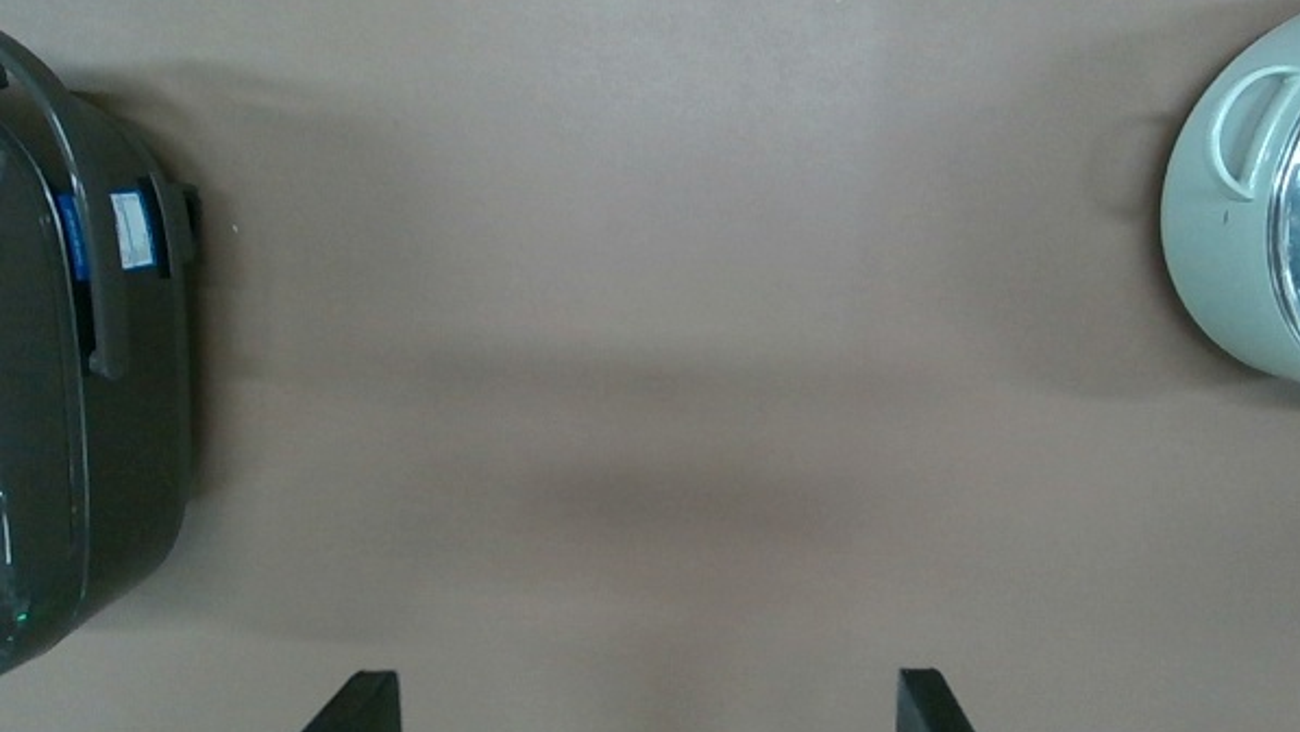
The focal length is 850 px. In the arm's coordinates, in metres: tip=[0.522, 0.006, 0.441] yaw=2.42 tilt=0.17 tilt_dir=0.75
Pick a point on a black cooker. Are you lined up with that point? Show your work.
Black cooker: at (88, 362)
Where the gripper would land: (698, 296)
Error right in the image ≈ -0.333 m
Error up in the image ≈ -0.006 m
Image right, in the arm's axes = (cos(yaw), sin(yaw)) = (cos(2.42), sin(2.42)) = (-0.751, 0.661)
Image up, in the arm's axes = (-sin(yaw), cos(yaw)) = (-0.661, -0.751)
Move = error right × image right + error up × image up = -0.333 × (-0.751, 0.661) + (-0.006) × (-0.661, -0.751) = (0.254, -0.216) m
Target = tip + move = (0.522, 0.006) + (0.254, -0.216) = (0.776, -0.210) m
Distance to move = √(0.254² + (-0.216)²) = 0.333 m
Lined up (within 0.02 m)? 0.333 ≥ 0.02, so no
